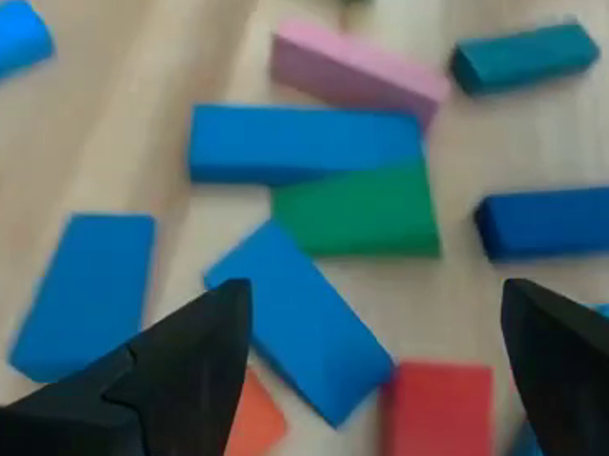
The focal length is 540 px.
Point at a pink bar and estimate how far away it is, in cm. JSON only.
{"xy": [332, 65], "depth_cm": 21.5}
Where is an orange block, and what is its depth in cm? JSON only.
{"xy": [259, 428], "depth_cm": 15.5}
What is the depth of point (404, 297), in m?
0.193
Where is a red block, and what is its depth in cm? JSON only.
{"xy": [440, 393], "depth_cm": 15.3}
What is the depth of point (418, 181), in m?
0.192
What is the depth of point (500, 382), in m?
0.182
